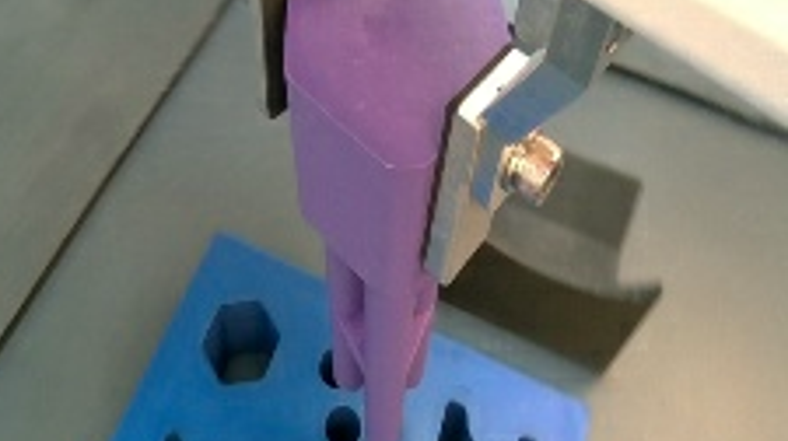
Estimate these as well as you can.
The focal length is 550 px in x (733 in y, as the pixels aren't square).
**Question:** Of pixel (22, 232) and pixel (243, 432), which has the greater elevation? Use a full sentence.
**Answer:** The one that's higher is pixel (243, 432).

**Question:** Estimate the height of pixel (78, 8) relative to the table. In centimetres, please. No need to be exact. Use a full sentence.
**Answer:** Relative to the table, the height of pixel (78, 8) is 8 centimeters.

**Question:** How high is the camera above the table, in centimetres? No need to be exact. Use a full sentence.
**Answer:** The camera is 32 centimeters above the table.

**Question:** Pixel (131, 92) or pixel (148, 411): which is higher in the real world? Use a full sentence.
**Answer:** The one that's higher is pixel (148, 411).

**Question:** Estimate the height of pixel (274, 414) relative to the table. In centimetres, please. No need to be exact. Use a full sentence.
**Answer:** Pixel (274, 414) is 5 centimeters above the table.

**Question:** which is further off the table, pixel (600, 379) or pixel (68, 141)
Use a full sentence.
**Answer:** The one that's higher is pixel (68, 141).

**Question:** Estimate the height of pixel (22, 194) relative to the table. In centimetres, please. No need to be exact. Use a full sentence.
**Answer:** Measured up from the table, pixel (22, 194) is at 4 centimeters.

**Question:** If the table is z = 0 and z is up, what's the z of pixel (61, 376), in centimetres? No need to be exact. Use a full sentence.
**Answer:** Pixel (61, 376) is 0 centimeters above the table.

